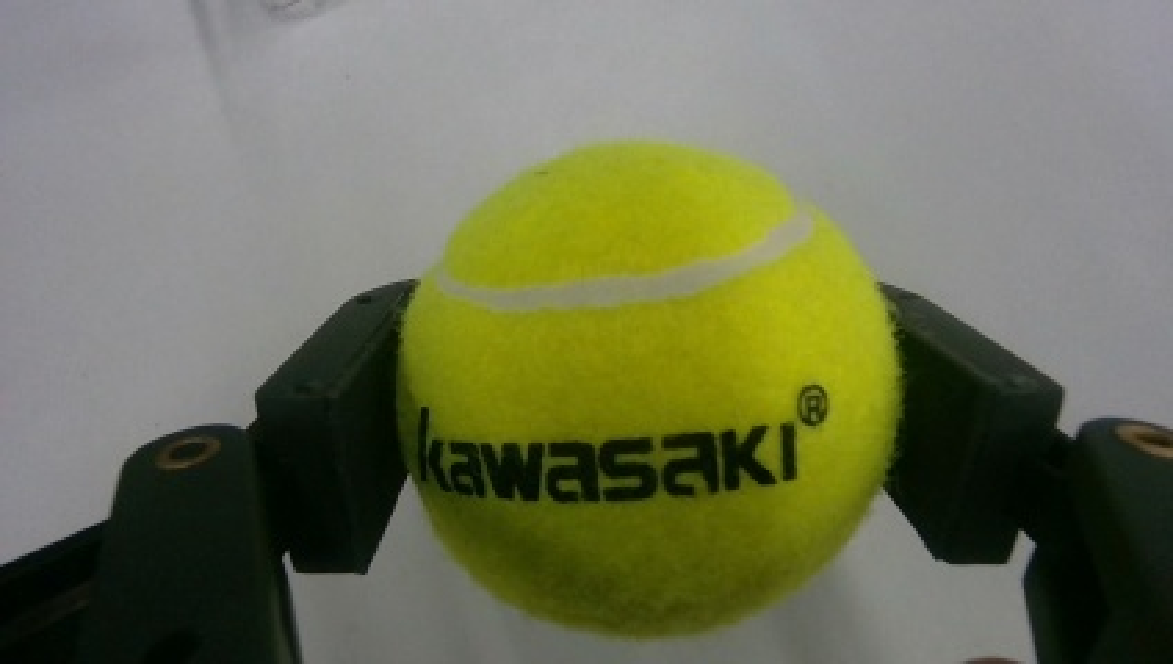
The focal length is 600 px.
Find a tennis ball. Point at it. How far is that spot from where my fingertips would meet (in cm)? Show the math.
Where the fingertips would meet: at (633, 366), depth ~ 11.2 cm
Tennis ball: at (648, 380), depth ~ 6.6 cm
Ahead = object depth - fingertip depth = 6.6 - 11.2 = -4.6 cm
Right of the fingertips ~ -0.2 cm
Down from the fingertips ~ -0.1 cm
Straight-line distance = sqrt(ahead**2 + right**2 + down**2) = sqrt((-4.6)**2 + (-0.2)**2 + (-0.1)**2) = 4.6 cm
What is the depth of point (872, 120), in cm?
15.7
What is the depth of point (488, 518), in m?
0.072
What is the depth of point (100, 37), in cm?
19.9
